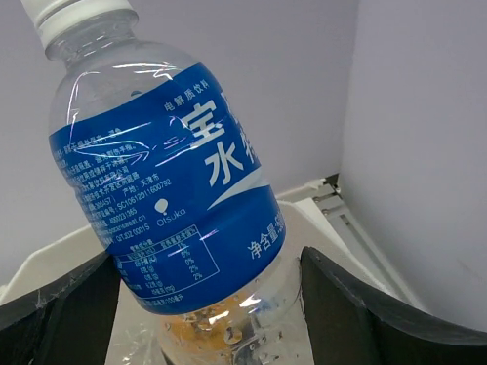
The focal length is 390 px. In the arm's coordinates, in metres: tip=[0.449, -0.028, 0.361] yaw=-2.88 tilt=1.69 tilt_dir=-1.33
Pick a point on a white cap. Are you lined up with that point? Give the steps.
White cap: pixel (59, 1)
Where the gripper would land if lowered straight down: (210, 259)
Offset right in the image: about -0.032 m
Offset up in the image: about 0.035 m
Image right, in the arm's axes = (cos(yaw), sin(yaw)) = (cos(-2.88), sin(-2.88)) = (-0.966, -0.259)
Image up, in the arm's axes = (-sin(yaw), cos(yaw)) = (0.259, -0.966)
Move = offset right * image right + offset up * image up = -0.032 * (-0.966, -0.259) + 0.035 * (0.259, -0.966) = (0.040, -0.026) m
Goal = tip + move = (0.449, -0.028) + (0.040, -0.026) = (0.489, -0.054) m
Distance to move = sqrt(0.040^2 + (-0.026)^2) = 0.048 m
Lined up (within 0.02 m)? 0.048 >= 0.02, so no
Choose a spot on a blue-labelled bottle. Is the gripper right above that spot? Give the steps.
Blue-labelled bottle: pixel (154, 153)
Where the gripper would land if lowered straight down: (210, 259)
Offset right in the image: about -0.008 m
Offset up in the image: about 0.003 m
Image right, in the arm's axes = (cos(yaw), sin(yaw)) = (cos(-2.88), sin(-2.88)) = (-0.966, -0.259)
Image up, in the arm's axes = (-sin(yaw), cos(yaw)) = (0.259, -0.966)
Move = offset right * image right + offset up * image up = -0.008 * (-0.966, -0.259) + 0.003 * (0.259, -0.966) = (0.009, -0.001) m
Goal = tip + move = (0.449, -0.028) + (0.009, -0.001) = (0.458, -0.029) m
Distance to move = sqrt(0.009^2 + (-0.001)^2) = 0.009 m
Lined up (within 0.02 m)? 0.009 < 0.02, so yes
